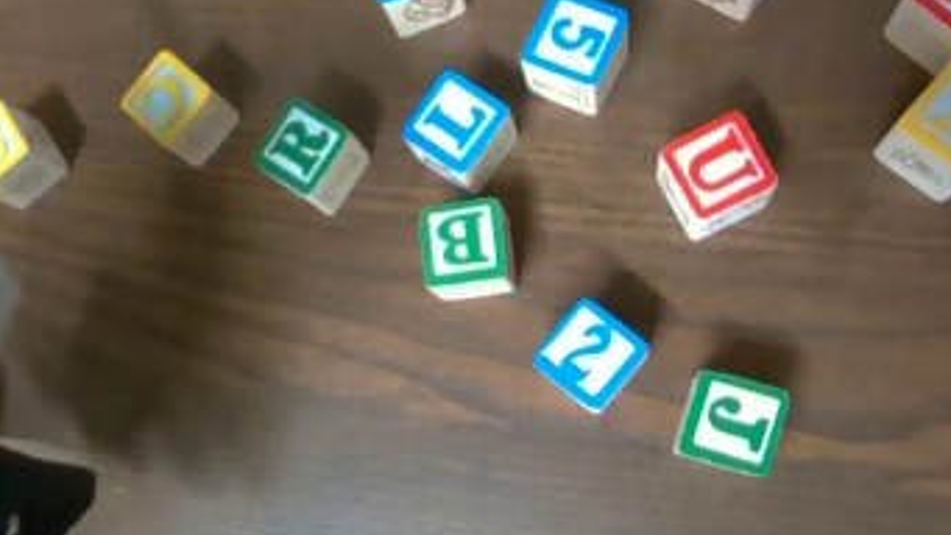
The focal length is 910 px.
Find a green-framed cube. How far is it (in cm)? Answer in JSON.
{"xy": [737, 413], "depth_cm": 30.1}
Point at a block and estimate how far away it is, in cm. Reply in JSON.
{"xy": [941, 146], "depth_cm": 29.1}
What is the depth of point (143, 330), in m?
0.39
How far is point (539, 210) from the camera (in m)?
0.35
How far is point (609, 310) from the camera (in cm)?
34.3
